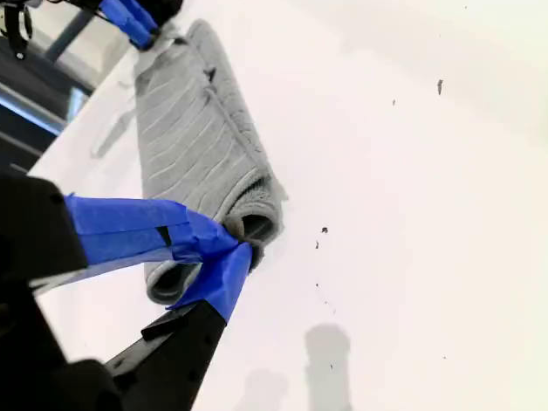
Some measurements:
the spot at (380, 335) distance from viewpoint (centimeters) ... 15.7
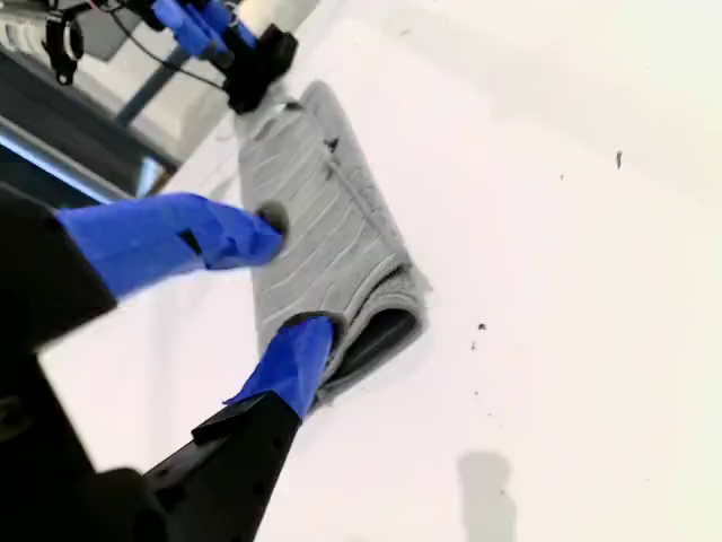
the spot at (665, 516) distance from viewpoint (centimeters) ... 12.7
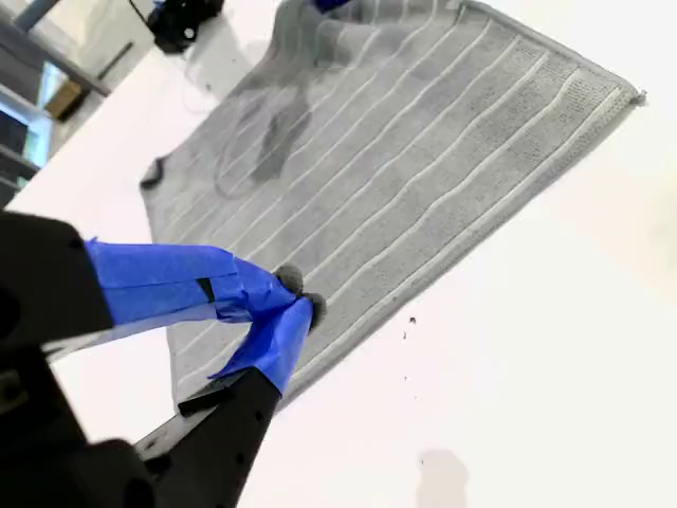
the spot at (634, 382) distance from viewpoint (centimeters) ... 17.2
